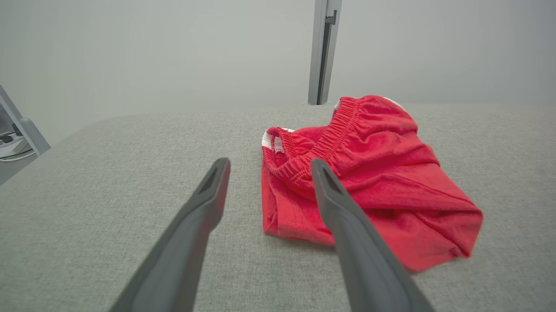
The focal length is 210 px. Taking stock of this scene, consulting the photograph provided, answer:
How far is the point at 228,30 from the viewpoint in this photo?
56.8cm

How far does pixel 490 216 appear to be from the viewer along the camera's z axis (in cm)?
18.4

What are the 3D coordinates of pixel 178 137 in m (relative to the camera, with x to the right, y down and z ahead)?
(-0.148, -0.017, 0.316)

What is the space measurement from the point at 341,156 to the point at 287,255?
0.291 ft

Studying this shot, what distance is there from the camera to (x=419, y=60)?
0.626 metres

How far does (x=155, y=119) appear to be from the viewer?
0.381 m

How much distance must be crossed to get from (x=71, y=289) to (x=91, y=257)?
25 mm

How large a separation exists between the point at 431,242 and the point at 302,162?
0.108m

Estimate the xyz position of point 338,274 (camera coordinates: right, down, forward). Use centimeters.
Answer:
(4.4, 9.1, 15.1)

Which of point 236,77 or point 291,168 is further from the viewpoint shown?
point 236,77

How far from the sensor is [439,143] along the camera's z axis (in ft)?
0.898

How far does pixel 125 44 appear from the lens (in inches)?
22.48

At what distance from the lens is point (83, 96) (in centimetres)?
64.9

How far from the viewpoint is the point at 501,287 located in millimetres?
140

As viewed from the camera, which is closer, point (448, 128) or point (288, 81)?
point (448, 128)

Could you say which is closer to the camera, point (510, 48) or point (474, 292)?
point (474, 292)

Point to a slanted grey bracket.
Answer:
[26,129]

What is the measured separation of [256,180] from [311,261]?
0.327 feet
